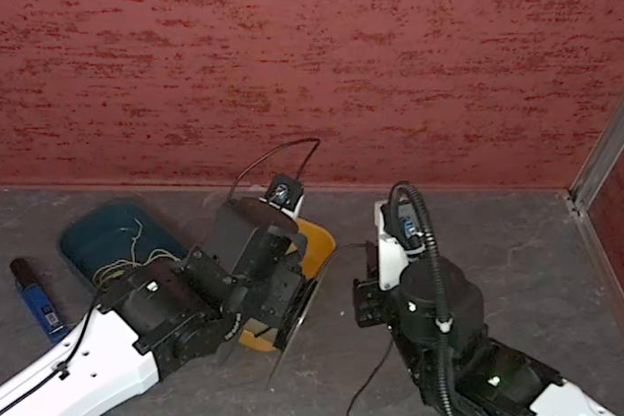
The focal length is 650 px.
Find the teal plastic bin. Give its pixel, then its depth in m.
(105, 238), 1.149 m
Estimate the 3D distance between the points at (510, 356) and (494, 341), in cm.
3.1
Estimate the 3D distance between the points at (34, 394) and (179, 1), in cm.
69.5
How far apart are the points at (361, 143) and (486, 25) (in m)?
0.286
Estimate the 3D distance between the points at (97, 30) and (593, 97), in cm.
83.3
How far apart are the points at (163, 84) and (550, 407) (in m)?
0.792
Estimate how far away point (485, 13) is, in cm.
97.6
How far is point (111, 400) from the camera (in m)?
0.491
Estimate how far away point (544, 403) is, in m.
0.536
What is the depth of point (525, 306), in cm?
108.3
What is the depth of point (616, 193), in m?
1.174
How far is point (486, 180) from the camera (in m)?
1.260
